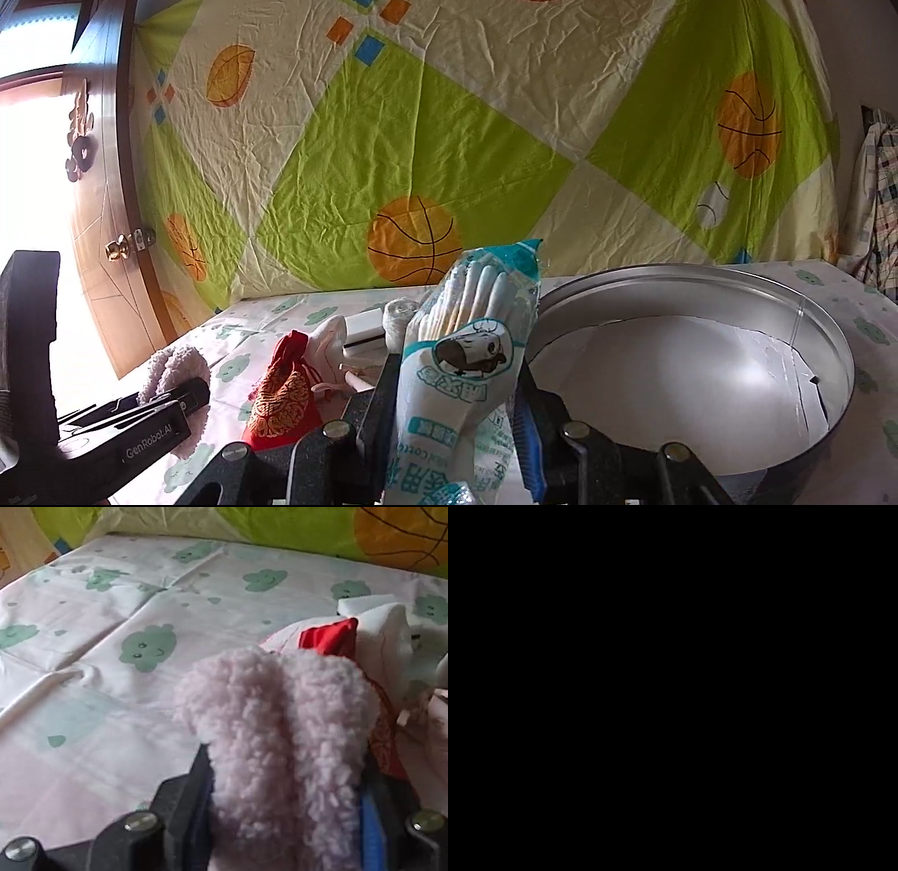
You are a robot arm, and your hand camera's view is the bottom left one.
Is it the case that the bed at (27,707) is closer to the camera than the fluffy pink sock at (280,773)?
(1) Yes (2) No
(2) No
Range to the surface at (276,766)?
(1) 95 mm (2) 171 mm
(1) 95 mm
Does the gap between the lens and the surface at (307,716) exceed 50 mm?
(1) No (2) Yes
(2) Yes
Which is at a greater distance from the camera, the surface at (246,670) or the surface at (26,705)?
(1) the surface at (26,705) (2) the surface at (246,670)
(1) the surface at (26,705)
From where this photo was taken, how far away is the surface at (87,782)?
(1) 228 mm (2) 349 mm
(1) 228 mm
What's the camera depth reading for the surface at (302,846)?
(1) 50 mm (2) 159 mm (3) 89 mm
(3) 89 mm
